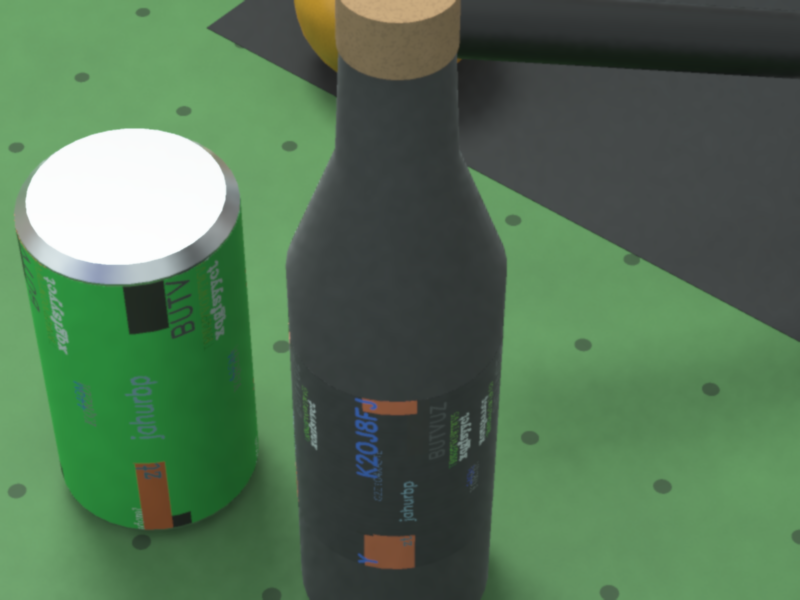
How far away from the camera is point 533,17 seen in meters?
0.60

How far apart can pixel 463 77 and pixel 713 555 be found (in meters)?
0.25

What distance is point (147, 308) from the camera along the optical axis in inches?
21.95

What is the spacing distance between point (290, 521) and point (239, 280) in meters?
0.10

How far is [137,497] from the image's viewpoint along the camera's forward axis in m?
0.62

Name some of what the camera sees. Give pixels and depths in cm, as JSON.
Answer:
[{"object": "can", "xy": [142, 325], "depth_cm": 56.2}]

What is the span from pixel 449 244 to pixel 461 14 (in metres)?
0.12

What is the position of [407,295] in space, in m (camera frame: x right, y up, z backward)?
(0.002, 0.001, -0.501)

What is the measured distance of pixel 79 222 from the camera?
561mm

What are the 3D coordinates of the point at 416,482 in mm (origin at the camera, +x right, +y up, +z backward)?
(5, -51, -549)

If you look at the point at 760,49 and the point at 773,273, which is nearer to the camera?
the point at 760,49

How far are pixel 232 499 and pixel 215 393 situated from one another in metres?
0.06

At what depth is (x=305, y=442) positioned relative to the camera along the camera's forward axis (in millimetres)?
558

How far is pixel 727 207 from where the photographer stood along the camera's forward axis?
74.4 centimetres

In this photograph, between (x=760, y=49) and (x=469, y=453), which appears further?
(x=760, y=49)

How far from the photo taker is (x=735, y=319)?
2.309ft

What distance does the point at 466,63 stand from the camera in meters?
0.80

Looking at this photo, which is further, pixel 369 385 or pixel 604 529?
pixel 604 529
